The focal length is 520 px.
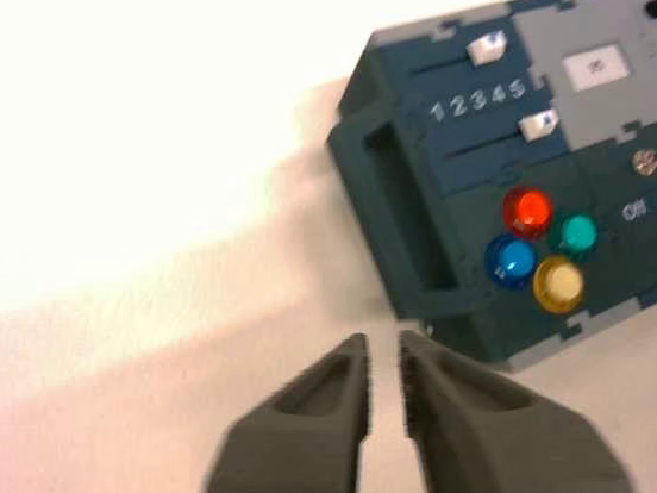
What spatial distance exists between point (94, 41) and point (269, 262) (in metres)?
0.193

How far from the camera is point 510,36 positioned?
0.332 metres

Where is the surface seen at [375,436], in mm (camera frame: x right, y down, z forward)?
(32, 130, 347)

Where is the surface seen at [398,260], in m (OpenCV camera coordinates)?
(0.039, 0.008, 0.284)

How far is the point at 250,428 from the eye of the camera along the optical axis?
8.0 centimetres

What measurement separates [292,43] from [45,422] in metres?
0.306

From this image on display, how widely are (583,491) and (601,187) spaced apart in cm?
29.9

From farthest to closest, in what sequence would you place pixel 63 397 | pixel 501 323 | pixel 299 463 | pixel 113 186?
pixel 113 186
pixel 63 397
pixel 501 323
pixel 299 463

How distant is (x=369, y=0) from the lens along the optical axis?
0.415 m

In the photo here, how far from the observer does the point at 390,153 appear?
31.3 centimetres

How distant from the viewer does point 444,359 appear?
0.370 feet

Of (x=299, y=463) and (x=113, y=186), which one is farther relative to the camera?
(x=113, y=186)

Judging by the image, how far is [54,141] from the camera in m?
0.344

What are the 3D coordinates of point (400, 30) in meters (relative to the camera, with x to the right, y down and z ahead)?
(0.044, -0.131, 0.316)

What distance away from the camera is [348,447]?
7.6 cm

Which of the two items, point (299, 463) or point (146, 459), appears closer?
point (299, 463)

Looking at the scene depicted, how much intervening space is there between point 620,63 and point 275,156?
24.6 cm

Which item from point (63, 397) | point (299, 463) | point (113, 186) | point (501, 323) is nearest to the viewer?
point (299, 463)

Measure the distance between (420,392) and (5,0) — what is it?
0.391 meters

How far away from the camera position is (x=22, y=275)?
1.063ft

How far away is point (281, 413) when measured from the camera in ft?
0.281

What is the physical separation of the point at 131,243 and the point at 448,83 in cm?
22.5

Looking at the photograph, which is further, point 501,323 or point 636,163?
point 636,163
